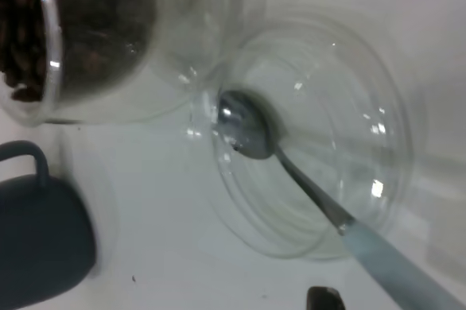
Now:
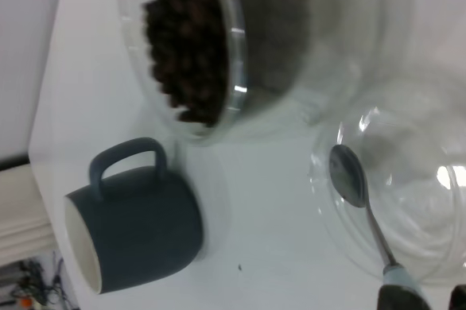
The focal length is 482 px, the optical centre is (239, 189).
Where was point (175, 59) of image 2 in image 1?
[8, 30]
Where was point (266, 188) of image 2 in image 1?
[151, 186]
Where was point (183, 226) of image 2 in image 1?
[70, 236]
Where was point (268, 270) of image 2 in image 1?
[161, 276]
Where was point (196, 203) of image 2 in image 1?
[85, 211]
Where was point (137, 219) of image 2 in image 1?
[14, 231]
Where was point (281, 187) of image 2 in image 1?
[165, 184]
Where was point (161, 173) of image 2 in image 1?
[43, 180]
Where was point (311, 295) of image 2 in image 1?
[203, 298]
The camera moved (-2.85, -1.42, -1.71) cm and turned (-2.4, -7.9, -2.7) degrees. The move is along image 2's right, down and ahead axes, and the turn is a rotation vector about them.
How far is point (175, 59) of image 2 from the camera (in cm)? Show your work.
Match in image 1: (8, 30)
Lens distortion: small
Corrected for the turn = (8, 30) rotated by (2.4, 7.9, 2.7) degrees = (90, 8)
Parallax in x = 90 - 175 = -85 px
Pixels from centre = 90 - 239 = -149 px
Depth = (focal length * move right - pixels from centre * move ahead) / parallax = (482 * (-2.85) - (-149) * (-1.71)) / (-85) = (-1373.7 - 254.79) / (-85) = -1628.49 / (-85) = 19.2 cm
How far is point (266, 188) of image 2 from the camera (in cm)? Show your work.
Match in image 1: (151, 186)
Lens distortion: small
Corrected for the turn = (151, 186) rotated by (2.4, 7.9, 2.7) degrees = (219, 163)
Parallax in x = 219 - 266 = -47 px
Pixels from centre = 219 - 239 = -20 px
Depth = (focal length * move right - pixels from centre * move ahead) / parallax = (482 * (-2.85) - (-20) * (-1.71)) / (-47) = (-1373.7 - 34.2) / (-47) = -1407.9 / (-47) = 30.0 cm
